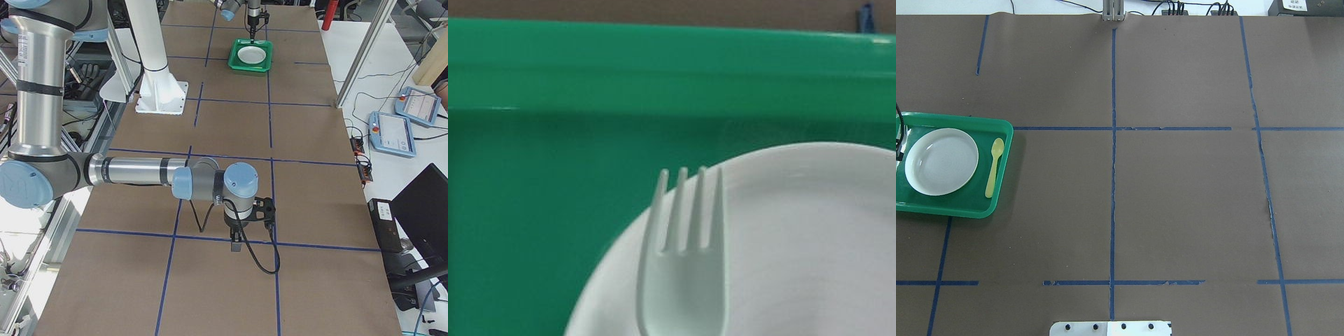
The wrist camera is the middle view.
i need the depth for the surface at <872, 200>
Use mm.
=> 195
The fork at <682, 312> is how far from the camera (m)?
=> 0.147
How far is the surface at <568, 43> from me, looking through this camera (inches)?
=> 6.6
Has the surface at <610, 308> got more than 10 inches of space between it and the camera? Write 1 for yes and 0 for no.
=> 0
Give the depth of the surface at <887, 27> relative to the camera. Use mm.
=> 216
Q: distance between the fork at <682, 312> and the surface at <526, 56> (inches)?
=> 3.6
